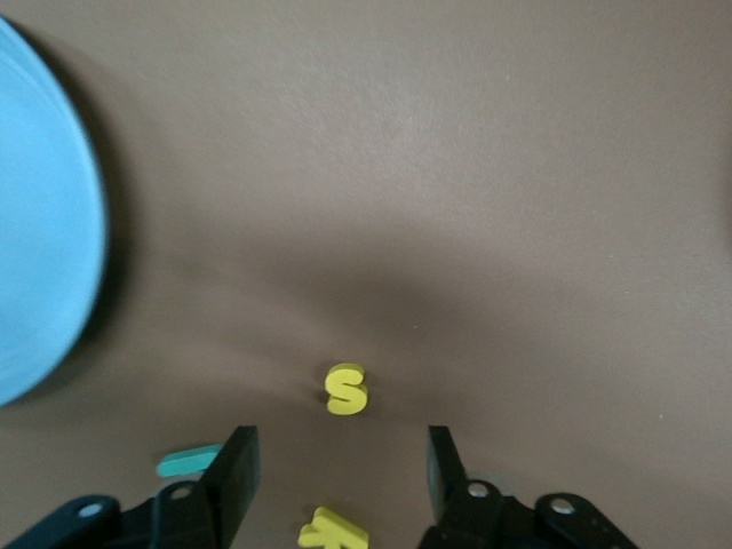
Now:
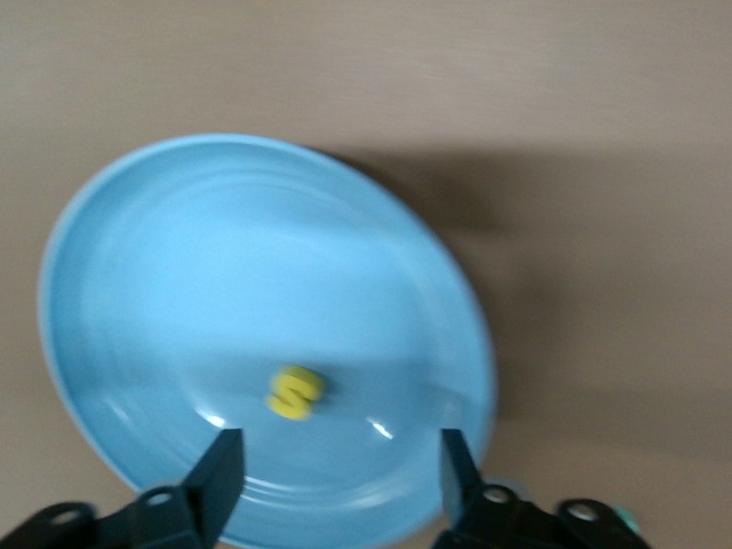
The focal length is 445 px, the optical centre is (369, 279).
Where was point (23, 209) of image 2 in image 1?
out of view
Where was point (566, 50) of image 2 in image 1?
[247, 41]
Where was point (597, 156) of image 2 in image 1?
[254, 129]
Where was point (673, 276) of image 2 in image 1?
[292, 245]
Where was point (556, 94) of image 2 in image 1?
[234, 70]
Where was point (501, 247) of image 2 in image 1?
[168, 178]
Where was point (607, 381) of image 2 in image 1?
[230, 323]
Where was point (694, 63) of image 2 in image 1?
[329, 86]
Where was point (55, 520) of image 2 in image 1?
on the gripper
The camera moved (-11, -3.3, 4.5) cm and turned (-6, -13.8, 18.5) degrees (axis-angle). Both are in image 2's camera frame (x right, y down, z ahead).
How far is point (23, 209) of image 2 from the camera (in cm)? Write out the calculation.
In image 1: out of view, so can't triangulate
Depth by eye ≈ 21.0 cm
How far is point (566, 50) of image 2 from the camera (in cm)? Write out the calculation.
In image 1: (247, 41)
Lens distortion: small
Corrected for the turn = (247, 41) rotated by (6, 13.8, -18.5) degrees = (276, 29)
Parallax in x = 276 - 566 = -290 px
Pixels from centre = 276 - 369 = -93 px
Depth = (focal length · move right - pixels from centre · move ahead) / parallax = (445 · (-11) - (-93) · 4.5) / (-290) = (-4895 - (-418.5)) / (-290) = -4476.5 / (-290) = 15.4 cm
